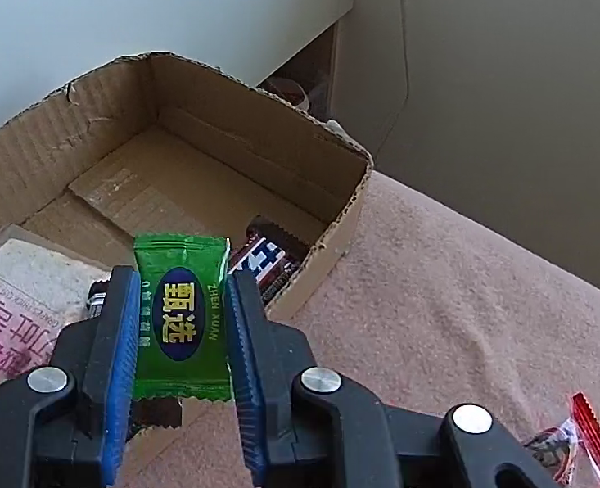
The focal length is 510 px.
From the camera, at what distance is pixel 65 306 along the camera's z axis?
200mm

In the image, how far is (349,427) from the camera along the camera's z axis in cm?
7.5

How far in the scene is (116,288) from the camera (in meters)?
0.10

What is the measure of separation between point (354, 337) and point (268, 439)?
17.4 centimetres

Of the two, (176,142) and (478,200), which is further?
(478,200)

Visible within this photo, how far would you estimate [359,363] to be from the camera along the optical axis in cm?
23.8

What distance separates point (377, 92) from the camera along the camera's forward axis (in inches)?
29.49

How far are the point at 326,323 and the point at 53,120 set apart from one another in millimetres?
187

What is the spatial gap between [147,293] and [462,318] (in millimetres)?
186

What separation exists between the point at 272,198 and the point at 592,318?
20.7cm

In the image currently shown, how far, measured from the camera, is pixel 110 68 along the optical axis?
269mm

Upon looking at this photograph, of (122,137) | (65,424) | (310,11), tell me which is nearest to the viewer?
(65,424)

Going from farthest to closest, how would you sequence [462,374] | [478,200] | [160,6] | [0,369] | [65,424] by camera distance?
[478,200] > [160,6] > [462,374] > [0,369] > [65,424]

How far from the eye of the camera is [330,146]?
246mm

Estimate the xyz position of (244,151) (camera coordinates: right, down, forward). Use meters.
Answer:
(-0.032, -0.054, 0.290)

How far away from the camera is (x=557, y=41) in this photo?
0.54 metres

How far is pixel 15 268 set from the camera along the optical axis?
7.98 inches

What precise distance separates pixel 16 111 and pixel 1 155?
82 mm

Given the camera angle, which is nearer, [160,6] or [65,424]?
[65,424]

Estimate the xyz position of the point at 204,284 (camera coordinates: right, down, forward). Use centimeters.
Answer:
(-2.3, 1.0, 12.2)

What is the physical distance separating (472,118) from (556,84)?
0.455 feet

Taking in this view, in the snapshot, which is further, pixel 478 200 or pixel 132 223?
pixel 478 200

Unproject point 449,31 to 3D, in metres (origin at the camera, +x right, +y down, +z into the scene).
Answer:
(0.211, -0.267, 0.609)
